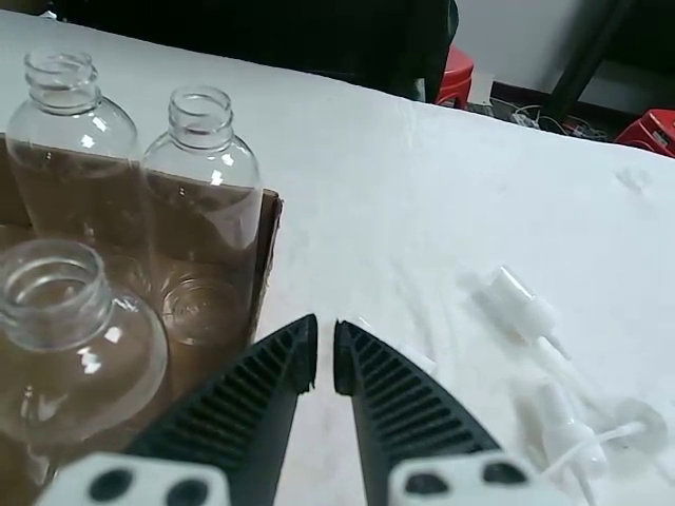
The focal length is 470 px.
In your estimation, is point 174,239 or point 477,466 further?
point 174,239

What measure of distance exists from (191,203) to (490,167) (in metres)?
0.268

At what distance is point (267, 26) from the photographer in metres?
0.523

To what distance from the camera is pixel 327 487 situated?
0.603ft

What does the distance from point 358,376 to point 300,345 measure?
0.063 feet

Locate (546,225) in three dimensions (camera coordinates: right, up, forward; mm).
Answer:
(138, 20, 330)

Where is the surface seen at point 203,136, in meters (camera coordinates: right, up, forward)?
(-0.043, 0.035, 0.144)

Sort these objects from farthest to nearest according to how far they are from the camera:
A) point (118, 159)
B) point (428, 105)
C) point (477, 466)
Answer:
point (428, 105) > point (118, 159) > point (477, 466)

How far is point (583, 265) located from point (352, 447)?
0.202 metres

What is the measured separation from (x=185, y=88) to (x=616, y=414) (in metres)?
0.338

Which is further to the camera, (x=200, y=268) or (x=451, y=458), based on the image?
(x=200, y=268)

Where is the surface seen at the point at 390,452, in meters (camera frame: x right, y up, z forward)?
(0.008, -0.035, 0.084)

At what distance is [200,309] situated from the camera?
21.3cm

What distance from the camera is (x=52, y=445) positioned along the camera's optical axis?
104 millimetres

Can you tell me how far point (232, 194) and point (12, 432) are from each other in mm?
87

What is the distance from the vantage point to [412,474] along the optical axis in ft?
0.247

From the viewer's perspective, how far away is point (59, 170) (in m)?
0.154

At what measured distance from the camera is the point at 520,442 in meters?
0.214

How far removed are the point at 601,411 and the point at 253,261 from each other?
18.5cm

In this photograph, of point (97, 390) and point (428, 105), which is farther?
point (428, 105)

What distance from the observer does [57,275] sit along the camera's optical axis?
9.4cm

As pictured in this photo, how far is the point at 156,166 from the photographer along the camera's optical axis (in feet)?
0.497

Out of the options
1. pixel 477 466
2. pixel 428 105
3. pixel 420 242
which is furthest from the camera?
pixel 428 105
